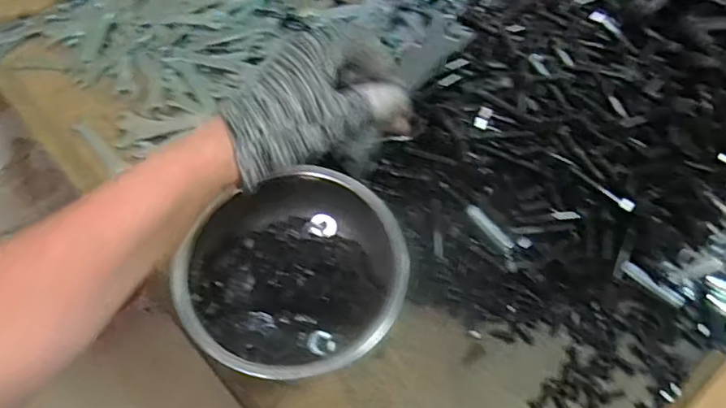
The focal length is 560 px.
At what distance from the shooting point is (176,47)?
60.3 centimetres

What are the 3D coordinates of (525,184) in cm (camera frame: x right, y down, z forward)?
(14.2, -1.7, 49.0)

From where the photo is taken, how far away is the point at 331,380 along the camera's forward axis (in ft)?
1.434

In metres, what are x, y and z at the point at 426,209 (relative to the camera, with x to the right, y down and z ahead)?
(0.058, 0.005, 0.509)

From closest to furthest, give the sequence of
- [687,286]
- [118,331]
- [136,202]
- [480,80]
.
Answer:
[136,202], [687,286], [480,80], [118,331]

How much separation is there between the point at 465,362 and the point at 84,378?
778 millimetres

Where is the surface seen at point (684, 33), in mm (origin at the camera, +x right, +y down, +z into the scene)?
(327, -173, 569)

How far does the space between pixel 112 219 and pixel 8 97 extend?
1.157 ft

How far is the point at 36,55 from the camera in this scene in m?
0.564

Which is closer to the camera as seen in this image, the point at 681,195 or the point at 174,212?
the point at 174,212

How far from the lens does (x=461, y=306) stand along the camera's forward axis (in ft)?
1.522

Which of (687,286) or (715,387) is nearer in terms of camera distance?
(715,387)

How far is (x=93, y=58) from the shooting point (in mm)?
577

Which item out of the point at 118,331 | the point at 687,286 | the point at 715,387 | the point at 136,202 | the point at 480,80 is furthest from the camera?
the point at 118,331

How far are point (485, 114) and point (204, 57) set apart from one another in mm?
309

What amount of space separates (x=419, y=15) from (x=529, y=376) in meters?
0.384

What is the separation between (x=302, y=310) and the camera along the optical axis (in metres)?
0.448

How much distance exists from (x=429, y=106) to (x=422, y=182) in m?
0.081

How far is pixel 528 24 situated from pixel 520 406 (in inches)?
14.66

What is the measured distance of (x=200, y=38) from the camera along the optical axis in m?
0.609

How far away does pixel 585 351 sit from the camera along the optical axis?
449mm

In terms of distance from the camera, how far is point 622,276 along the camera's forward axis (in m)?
0.468

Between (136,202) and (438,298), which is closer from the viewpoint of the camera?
(136,202)
